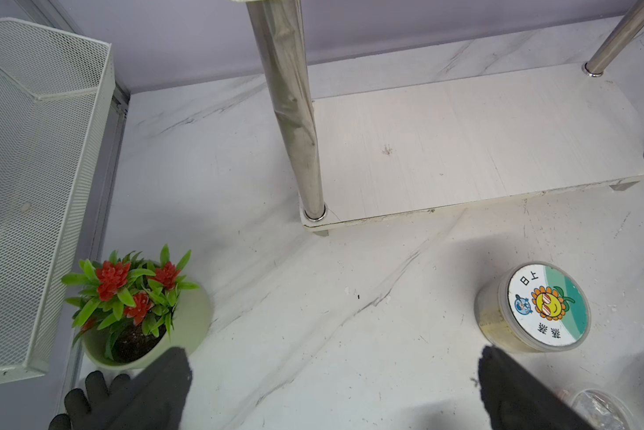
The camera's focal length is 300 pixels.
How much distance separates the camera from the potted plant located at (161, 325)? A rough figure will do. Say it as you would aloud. Thirty centimetres
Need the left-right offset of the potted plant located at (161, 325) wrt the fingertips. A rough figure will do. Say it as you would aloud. Eighteen centimetres to the left
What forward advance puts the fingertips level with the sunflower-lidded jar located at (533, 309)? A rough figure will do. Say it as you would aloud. Sixteen centimetres
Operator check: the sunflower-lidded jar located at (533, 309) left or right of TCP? Right
